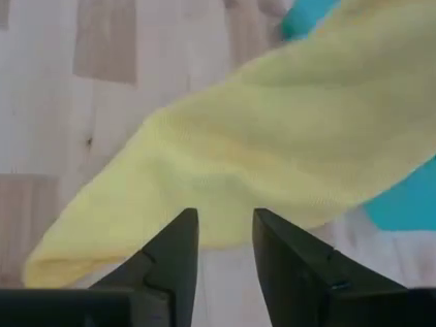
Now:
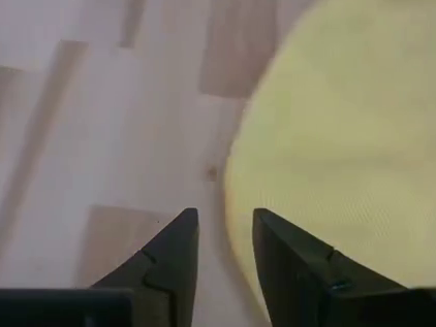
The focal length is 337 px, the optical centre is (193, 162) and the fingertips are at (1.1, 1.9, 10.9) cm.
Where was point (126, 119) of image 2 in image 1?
[8, 96]
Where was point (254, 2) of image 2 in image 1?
out of view
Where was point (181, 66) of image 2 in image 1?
[54, 49]
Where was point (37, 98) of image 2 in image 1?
out of view
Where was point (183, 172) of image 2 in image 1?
[65, 143]
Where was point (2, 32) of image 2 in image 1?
out of view
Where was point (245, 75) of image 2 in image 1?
[112, 60]
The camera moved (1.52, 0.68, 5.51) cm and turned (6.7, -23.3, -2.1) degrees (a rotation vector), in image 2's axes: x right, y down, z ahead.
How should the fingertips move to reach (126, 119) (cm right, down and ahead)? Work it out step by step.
In image 1: (8, 96)
Lens distortion: small
With the camera's turn undone = (8, 96) rotated by (-6.7, 23.3, 2.1) degrees = (164, 138)
Parallax in x = 164 - 126 = 38 px
Pixels from centre = 164 - 193 = -29 px
Depth = (focal length * move right - pixels from centre * move ahead) / parallax = (337 * 1.52 - (-29) * 5.51) / 38 = (512.24 - (-159.79)) / 38 = 672.03 / 38 = 17.7 cm
Right of the camera = (x - centre x) * depth / focal length = (126 - 193) * 17.7 / 337 = -3.5 cm
Down from the camera = (y - centre y) * depth / focal length = (119 - 162) * 17.7 / 337 = -2.3 cm
From the fingertips = (right, down, depth) - fingertips = (-3.5, -2.3, 17.7) - (1.1, 1.9, 10.9) = (-4.6, -4.2, 6.8) cm
Is that point where the fingertips would close? no
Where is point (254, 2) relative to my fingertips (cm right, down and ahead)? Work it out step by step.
In image 1: out of view, so can't triangulate
Estimated depth: about 22.7 cm
Right of the camera = (x - centre x) * depth / focal length = (254 - 193) * 22.7 / 337 = 4.1 cm
Down from the camera = (y - centre y) * depth / focal length = (2 - 162) * 22.7 / 337 = -10.8 cm
From the fingertips = (right, down, depth) - fingertips = (4.1, -10.8, 22.7) - (1.1, 1.9, 10.9) = (3.0, -12.7, 11.8) cm
Is that point where the fingertips would close? no
